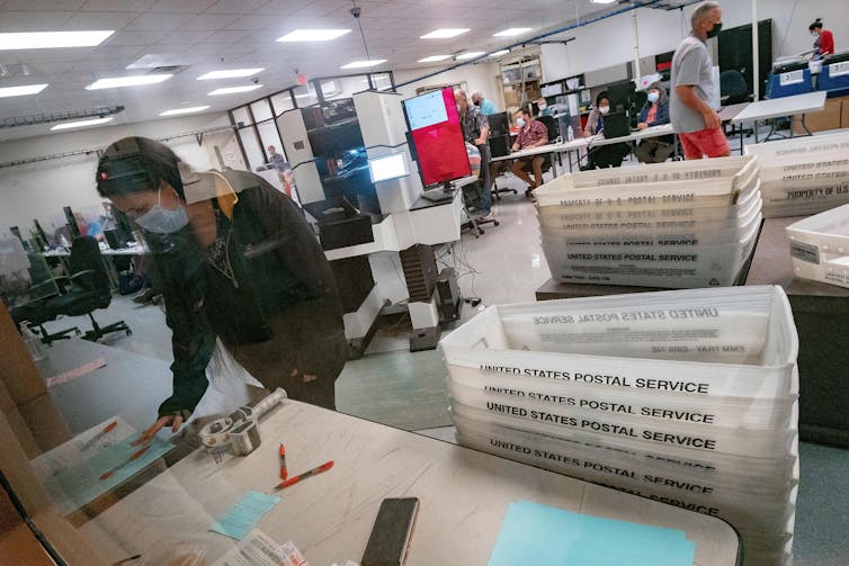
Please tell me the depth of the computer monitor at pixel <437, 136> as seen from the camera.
3370 mm

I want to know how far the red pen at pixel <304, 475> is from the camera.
973 mm

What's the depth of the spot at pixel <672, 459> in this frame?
755 mm

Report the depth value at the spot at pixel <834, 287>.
1177 mm

